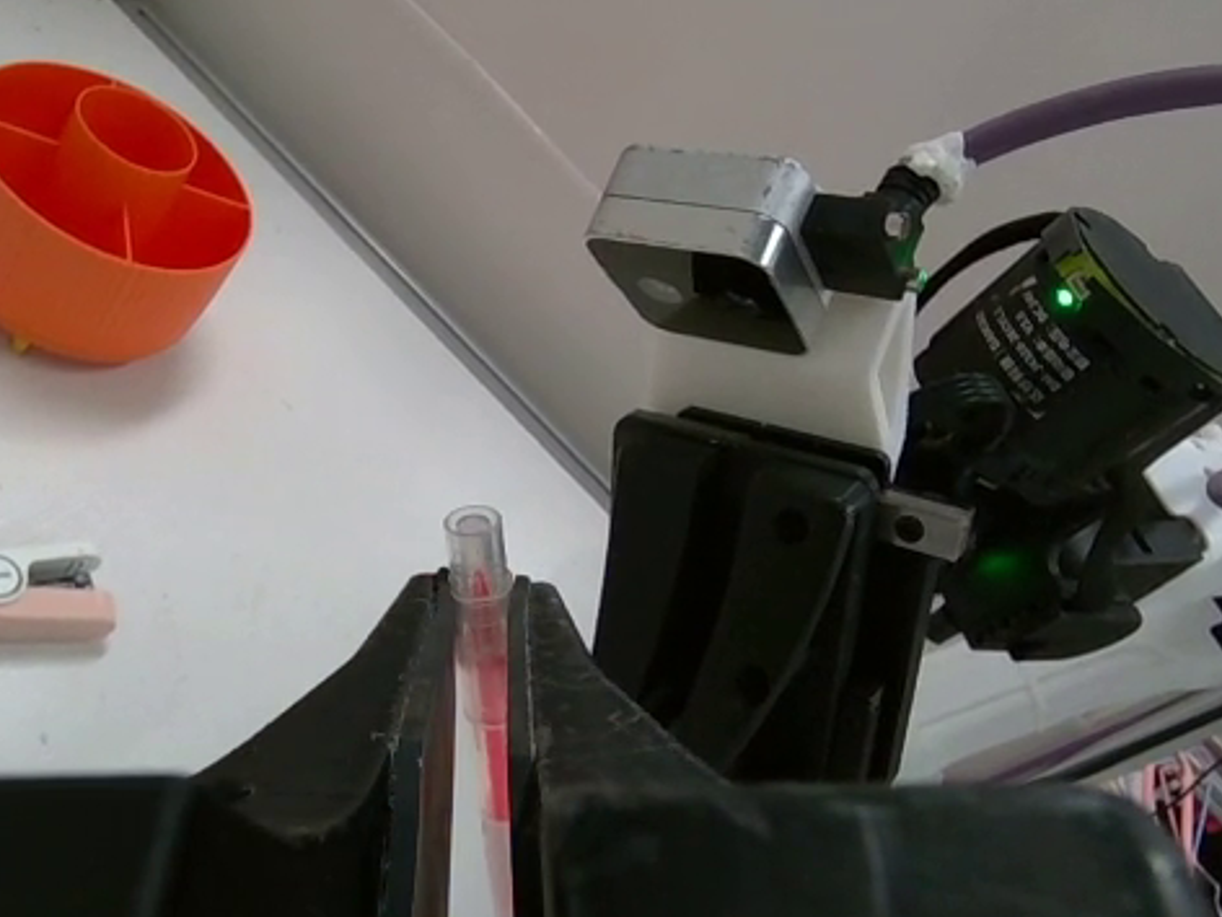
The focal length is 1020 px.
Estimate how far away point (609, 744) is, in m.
0.085
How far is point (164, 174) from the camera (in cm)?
50.5
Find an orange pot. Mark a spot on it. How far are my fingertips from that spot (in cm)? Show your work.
Where the fingertips would meet: pixel (490, 599), depth ≈ 14.9 cm
Orange pot: pixel (94, 221), depth ≈ 50.9 cm
Ahead = object depth - fingertip depth = 50.9 - 14.9 = 36.0 cm
Right of the fingertips ≈ -21.5 cm
Down from the fingertips ≈ -15.1 cm
Distance = √(ahead² + right² + down²) = √(36.0² + (-21.5)² + (-15.1)²) = 44.6 cm
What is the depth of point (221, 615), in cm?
52.2
